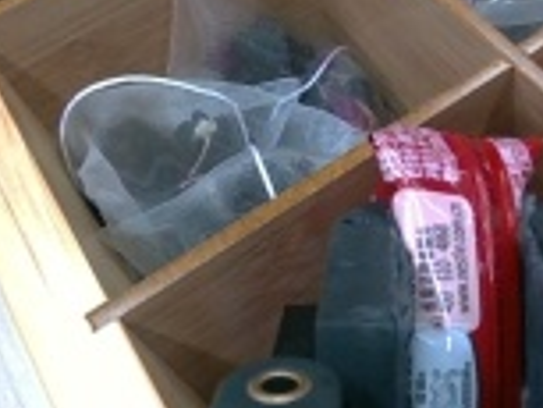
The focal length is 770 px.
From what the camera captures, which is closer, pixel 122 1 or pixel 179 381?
pixel 179 381

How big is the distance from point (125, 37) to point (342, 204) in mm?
70

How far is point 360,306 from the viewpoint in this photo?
0.071 meters

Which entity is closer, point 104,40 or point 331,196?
point 331,196

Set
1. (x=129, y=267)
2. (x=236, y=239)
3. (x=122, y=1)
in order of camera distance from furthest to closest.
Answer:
(x=122, y=1) > (x=129, y=267) > (x=236, y=239)

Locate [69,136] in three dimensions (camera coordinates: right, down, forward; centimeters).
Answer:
(-3.4, -1.2, 14.1)

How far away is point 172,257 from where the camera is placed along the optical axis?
0.133 meters

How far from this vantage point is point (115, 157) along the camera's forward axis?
0.458 ft

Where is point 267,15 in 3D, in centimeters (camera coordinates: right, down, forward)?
(0.0, -4.0, 16.7)

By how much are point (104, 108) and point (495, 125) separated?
6.8 cm

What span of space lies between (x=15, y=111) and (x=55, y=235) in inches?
1.29

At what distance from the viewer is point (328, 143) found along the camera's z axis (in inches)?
5.68

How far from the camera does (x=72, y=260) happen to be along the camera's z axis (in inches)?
4.41

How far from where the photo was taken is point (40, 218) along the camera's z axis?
0.386 feet

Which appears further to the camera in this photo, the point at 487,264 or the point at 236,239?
the point at 236,239

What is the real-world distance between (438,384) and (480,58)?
0.195 ft

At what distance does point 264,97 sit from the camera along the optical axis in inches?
5.99

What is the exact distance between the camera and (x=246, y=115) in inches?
5.81

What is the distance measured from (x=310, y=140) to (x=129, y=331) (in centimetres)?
5.6

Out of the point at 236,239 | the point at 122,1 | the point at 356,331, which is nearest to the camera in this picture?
the point at 356,331

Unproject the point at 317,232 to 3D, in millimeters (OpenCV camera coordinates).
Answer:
(7, 4, 113)

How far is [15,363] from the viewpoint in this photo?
0.636ft
